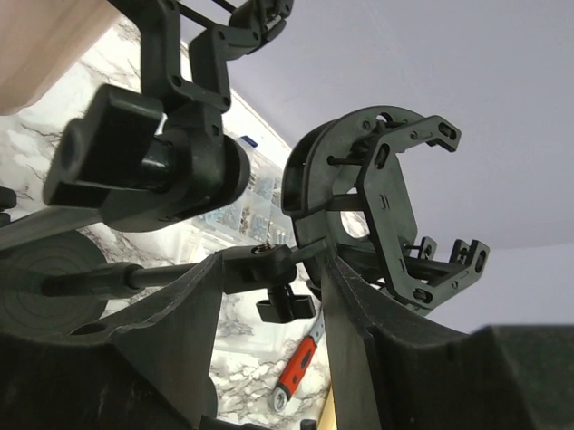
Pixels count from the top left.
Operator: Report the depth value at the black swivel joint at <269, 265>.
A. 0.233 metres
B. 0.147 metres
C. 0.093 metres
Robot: B
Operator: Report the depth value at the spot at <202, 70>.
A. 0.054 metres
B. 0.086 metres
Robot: B
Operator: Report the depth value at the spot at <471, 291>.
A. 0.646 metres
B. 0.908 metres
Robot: B
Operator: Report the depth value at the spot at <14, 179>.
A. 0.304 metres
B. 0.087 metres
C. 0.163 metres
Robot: A
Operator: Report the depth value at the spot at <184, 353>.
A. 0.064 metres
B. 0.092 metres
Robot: B
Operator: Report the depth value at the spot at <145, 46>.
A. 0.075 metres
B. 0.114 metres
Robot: A
